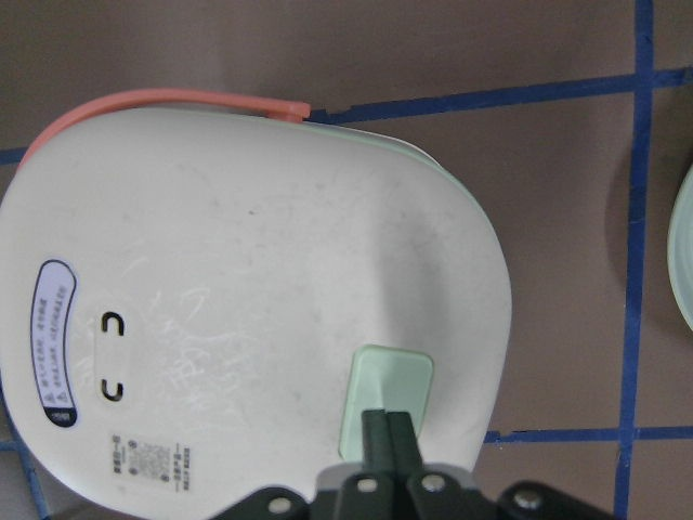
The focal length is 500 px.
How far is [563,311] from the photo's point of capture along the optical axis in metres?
0.334

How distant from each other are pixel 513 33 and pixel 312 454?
257 millimetres

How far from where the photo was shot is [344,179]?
15.1 centimetres

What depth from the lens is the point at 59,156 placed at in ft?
0.521

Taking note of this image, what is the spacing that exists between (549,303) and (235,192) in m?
0.252

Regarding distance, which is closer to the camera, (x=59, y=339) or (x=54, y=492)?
(x=59, y=339)

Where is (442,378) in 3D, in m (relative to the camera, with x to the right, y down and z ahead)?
(0.029, 0.039, 0.160)

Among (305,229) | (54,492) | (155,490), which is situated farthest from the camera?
(54,492)

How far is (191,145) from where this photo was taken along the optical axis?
0.155m

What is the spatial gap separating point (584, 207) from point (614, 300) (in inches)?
2.62

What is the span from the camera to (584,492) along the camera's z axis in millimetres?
369

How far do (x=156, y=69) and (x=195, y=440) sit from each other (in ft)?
0.813

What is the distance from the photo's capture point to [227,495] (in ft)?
0.590

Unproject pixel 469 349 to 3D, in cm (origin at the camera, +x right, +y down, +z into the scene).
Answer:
(3.7, 2.9, 15.8)

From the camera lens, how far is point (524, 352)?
1.132 ft

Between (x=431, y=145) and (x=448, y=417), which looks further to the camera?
(x=431, y=145)

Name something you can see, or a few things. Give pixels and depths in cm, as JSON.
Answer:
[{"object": "button", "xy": [382, 382], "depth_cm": 16.0}]

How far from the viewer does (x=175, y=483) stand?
18.0cm
